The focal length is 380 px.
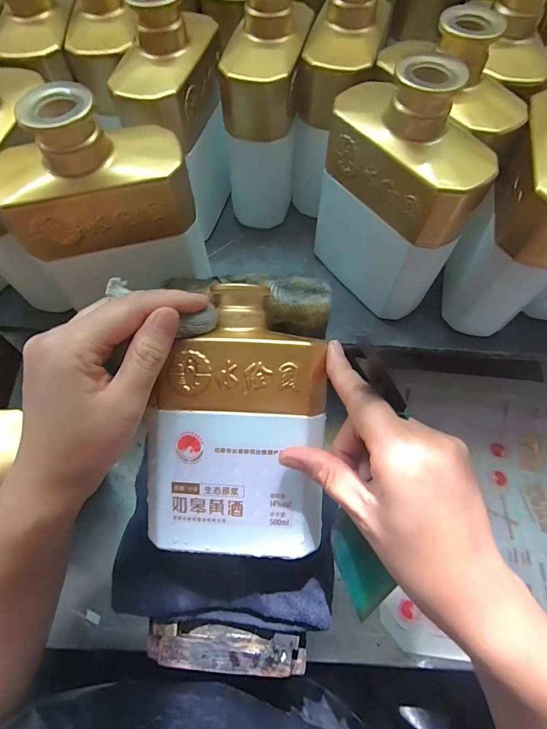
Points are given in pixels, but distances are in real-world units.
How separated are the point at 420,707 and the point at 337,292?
41.8 cm

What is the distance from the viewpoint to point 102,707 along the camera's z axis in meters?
0.226

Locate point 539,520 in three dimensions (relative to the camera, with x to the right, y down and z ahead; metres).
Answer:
(0.262, 0.154, 0.374)

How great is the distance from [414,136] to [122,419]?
0.755 ft

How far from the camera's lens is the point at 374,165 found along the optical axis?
23.9 cm

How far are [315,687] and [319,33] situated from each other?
524mm

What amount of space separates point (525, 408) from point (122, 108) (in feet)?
1.550

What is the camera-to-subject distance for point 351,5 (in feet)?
0.876

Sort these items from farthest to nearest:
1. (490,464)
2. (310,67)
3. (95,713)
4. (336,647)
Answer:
(490,464), (336,647), (310,67), (95,713)

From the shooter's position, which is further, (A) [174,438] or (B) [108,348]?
(A) [174,438]

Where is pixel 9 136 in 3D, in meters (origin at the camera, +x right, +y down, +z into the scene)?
(-0.164, -0.142, 0.235)

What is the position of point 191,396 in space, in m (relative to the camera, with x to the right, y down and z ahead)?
(-0.050, 0.019, 0.229)

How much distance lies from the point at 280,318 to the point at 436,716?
0.424 m

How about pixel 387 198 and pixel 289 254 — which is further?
pixel 289 254

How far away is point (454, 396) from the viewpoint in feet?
1.393

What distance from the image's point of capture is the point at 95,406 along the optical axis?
7.32 inches

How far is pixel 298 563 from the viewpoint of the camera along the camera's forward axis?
0.947ft

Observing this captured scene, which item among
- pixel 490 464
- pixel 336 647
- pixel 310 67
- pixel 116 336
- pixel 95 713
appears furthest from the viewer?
pixel 490 464

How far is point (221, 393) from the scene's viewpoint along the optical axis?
0.746ft

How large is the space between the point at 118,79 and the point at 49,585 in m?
0.327

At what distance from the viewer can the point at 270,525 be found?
9.16 inches

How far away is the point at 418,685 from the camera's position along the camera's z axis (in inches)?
15.34

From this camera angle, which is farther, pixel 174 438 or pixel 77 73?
pixel 77 73
